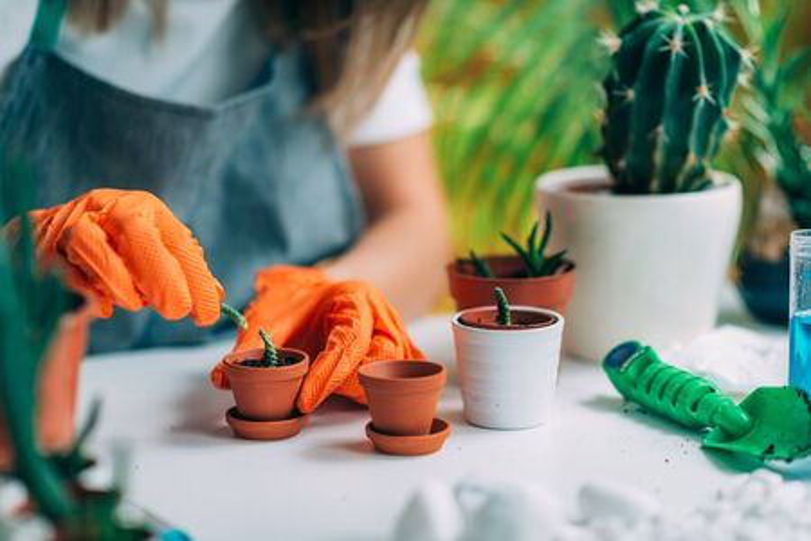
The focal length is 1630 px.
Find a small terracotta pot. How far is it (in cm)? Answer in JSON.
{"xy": [510, 285], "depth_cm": 118.2}
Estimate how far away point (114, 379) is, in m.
1.24
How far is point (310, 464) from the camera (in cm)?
105.4
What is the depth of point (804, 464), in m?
1.05
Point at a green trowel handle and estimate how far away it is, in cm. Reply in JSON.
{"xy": [673, 390], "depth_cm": 110.9}
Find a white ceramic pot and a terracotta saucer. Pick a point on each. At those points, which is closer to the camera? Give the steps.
White ceramic pot: pixel (640, 258), depth ≈ 126.5 cm
Terracotta saucer: pixel (410, 440), depth ≈ 105.5 cm
Compare the depths: 105.5 < 126.5
Closer: terracotta saucer
